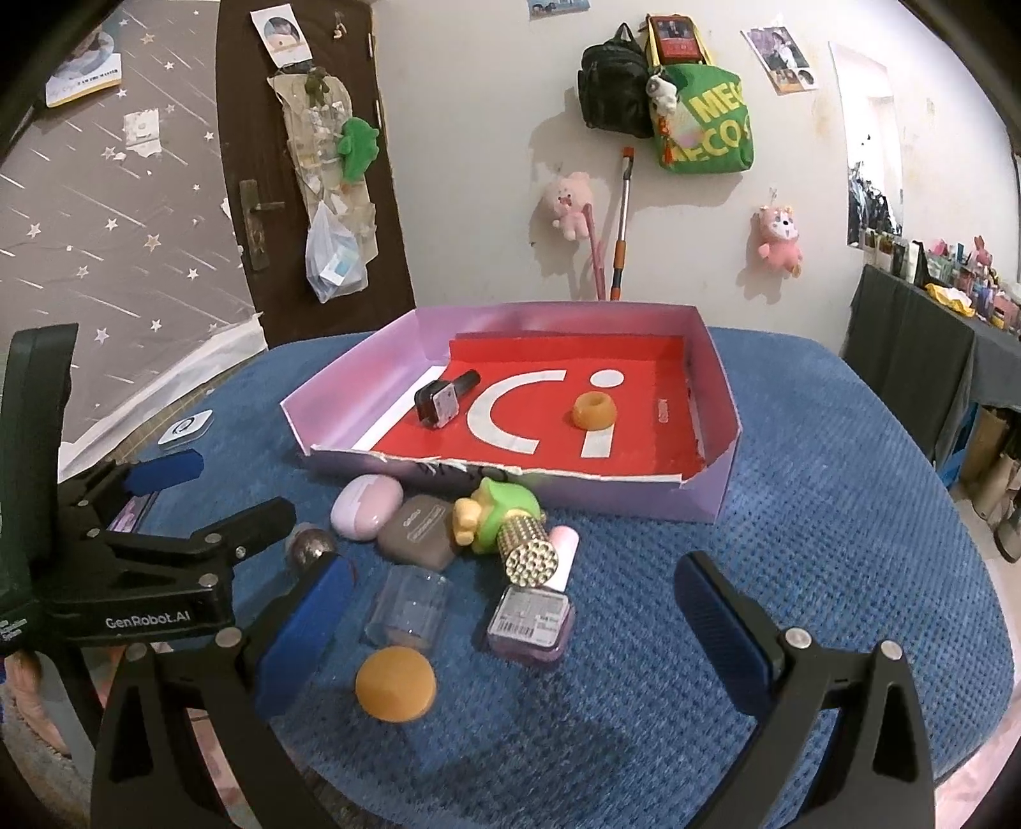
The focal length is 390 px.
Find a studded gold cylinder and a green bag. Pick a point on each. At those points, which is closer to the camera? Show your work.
Studded gold cylinder: pixel (529, 559), depth ≈ 17.5 cm
Green bag: pixel (707, 136), depth ≈ 79.3 cm
Comparison: 17.5 < 79.3
Answer: studded gold cylinder
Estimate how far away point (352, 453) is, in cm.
25.3
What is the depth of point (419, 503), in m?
0.238
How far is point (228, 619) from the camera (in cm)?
9.6
